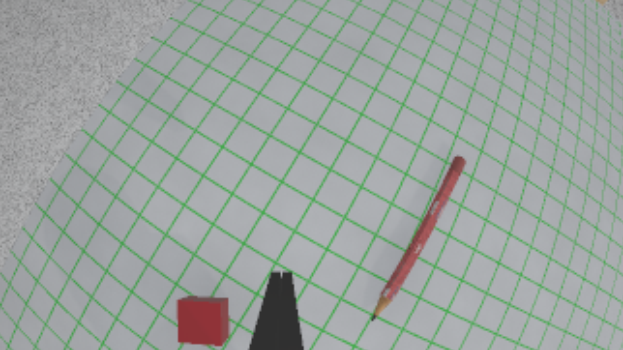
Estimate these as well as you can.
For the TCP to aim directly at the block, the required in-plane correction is 5 cm left and 5 cm down.
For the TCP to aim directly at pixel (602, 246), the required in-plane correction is 29 cm right and 5 cm down.
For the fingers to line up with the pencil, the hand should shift 9 cm right.
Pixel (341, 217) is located 8 cm from the end effector's fingertips.
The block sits 18 cm from the camera.
